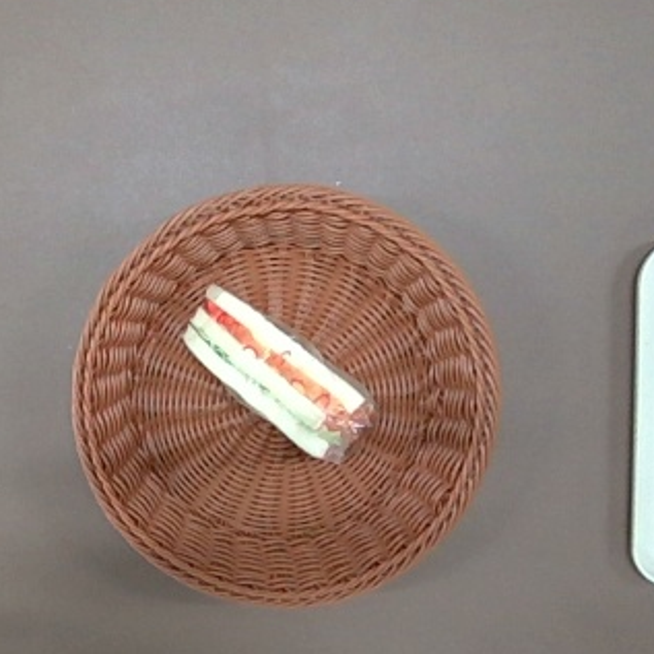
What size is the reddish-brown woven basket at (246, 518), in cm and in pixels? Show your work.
Real size: about 28.9 cm
Edges: (75, 396), (498, 396)
Size in pixels = 498 - 75 = 423 px
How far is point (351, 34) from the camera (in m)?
0.552
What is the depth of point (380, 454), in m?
0.602
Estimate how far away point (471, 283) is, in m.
0.584
